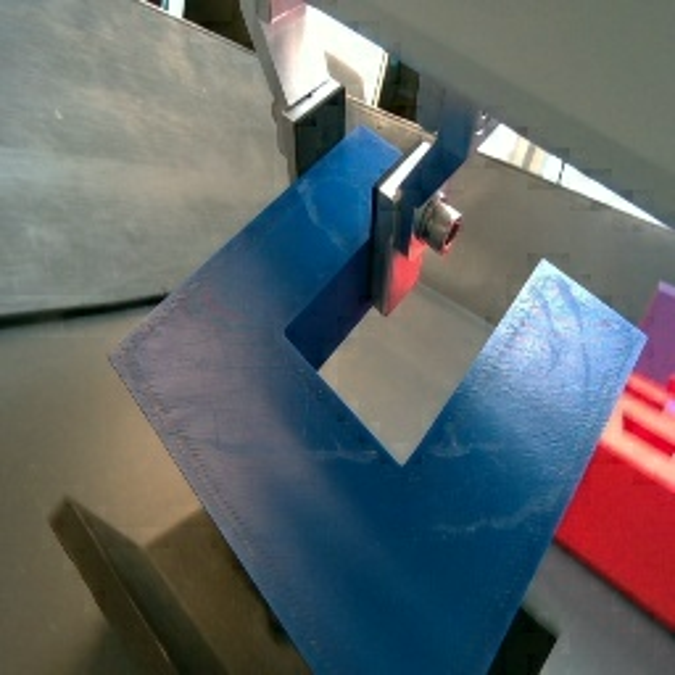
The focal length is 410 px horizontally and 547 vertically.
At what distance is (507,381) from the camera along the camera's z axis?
0.102 meters

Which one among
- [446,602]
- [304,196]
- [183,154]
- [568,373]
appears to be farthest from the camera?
[183,154]

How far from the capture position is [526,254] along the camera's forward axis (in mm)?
501

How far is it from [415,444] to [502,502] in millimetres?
177

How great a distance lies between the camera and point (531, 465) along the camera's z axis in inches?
3.66

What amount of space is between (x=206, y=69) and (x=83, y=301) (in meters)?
0.234

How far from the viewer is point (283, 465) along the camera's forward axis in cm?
9.5

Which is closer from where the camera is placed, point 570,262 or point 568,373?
point 568,373

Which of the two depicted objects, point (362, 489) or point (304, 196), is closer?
point (362, 489)

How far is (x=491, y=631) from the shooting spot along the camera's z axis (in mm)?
80

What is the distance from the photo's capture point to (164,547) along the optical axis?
14.8 centimetres

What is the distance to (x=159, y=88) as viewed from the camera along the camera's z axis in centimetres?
34.5

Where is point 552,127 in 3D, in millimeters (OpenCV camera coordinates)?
(33, -24, 61)

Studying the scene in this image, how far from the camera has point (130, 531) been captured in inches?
6.22

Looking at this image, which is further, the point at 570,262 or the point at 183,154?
the point at 570,262

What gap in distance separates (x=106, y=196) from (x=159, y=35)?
0.152 metres

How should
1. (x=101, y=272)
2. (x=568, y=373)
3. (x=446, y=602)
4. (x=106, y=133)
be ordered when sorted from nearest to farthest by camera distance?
(x=446, y=602) → (x=568, y=373) → (x=101, y=272) → (x=106, y=133)

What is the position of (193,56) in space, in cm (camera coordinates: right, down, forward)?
(-13.0, -20.1, 38.9)

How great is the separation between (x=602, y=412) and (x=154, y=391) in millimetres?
111

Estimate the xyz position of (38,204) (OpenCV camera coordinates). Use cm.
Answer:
(-17.7, -6.0, 24.7)

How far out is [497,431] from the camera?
9.7cm

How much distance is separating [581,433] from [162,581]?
130 millimetres

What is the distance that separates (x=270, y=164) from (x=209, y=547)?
34.2 centimetres
